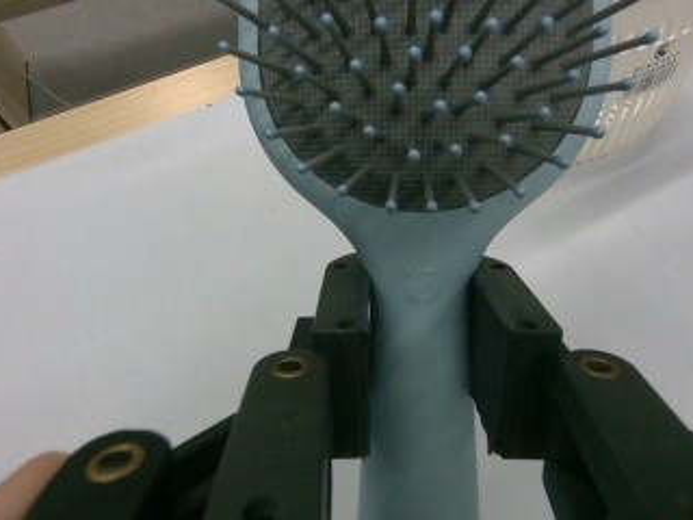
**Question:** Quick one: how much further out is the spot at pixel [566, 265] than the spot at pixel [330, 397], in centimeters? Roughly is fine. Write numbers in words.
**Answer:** sixteen centimetres

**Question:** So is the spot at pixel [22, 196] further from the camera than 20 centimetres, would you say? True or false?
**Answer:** true

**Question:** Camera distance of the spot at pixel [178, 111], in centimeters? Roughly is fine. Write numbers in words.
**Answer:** thirty-eight centimetres

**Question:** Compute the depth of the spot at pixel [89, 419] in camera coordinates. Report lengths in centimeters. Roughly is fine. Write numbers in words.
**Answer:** twenty-one centimetres

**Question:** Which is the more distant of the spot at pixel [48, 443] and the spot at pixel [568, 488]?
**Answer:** the spot at pixel [48, 443]

